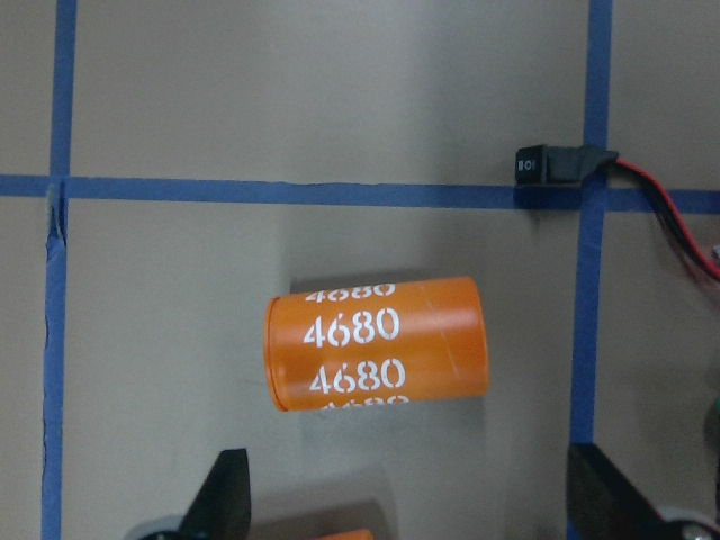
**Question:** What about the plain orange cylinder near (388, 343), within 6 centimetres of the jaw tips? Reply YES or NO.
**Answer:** YES.

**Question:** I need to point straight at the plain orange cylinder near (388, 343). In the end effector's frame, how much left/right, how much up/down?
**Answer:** 0.4 centimetres to the left, 2.9 centimetres up.

